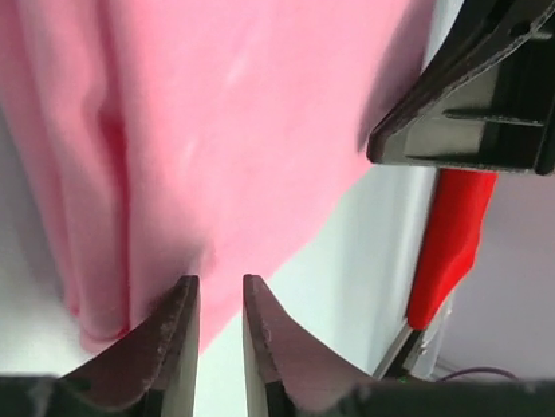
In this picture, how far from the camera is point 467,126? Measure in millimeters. Around 250 mm
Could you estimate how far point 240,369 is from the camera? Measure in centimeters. Around 25 cm
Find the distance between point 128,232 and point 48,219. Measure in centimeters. Around 2 cm
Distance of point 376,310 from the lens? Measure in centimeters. Around 46 cm
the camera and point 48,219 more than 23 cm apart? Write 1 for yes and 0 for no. 0
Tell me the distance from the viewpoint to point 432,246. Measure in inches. Around 21 in
